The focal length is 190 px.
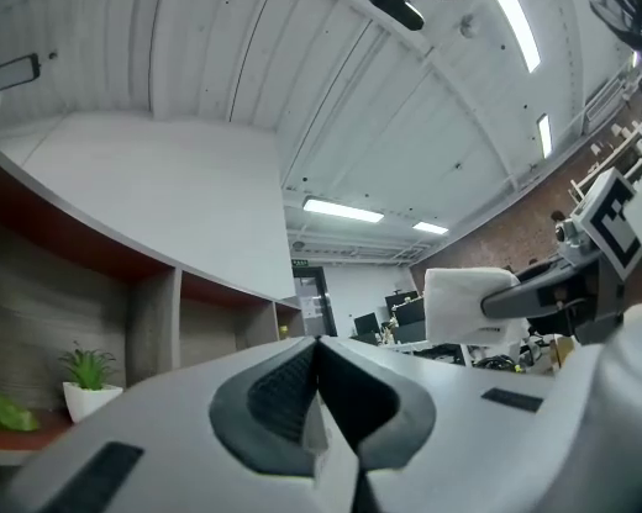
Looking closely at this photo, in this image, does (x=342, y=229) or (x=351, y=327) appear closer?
(x=342, y=229)

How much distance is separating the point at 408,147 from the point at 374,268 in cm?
340.0

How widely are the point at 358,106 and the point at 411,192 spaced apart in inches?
70.95

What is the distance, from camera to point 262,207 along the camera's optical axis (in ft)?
3.464

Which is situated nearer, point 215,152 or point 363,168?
point 215,152

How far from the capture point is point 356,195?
103.70 inches

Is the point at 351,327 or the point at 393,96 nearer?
the point at 393,96

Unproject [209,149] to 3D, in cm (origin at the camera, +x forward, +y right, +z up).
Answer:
(106.6, -78.2, 74.8)

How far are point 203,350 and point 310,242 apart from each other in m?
2.922

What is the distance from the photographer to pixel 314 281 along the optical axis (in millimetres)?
4146

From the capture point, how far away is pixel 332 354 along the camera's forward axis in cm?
9.3

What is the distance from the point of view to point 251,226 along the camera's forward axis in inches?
37.87

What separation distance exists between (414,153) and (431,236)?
281.9cm

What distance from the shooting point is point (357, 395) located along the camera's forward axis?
0.074 meters

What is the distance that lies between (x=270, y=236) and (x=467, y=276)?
3.060 feet

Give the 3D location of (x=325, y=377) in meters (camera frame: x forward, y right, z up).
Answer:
(0.099, 0.003, -0.071)

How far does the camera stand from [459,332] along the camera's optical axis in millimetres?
183

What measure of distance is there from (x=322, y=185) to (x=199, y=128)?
1.558 meters

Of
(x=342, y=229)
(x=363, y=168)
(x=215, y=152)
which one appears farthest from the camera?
(x=342, y=229)

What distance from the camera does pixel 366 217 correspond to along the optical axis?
2.404 meters

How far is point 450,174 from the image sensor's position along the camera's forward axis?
250.5cm

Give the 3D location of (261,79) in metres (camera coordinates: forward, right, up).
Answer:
(1.070, -0.459, 1.394)

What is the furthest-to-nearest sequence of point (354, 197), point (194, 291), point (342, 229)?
point (342, 229), point (354, 197), point (194, 291)
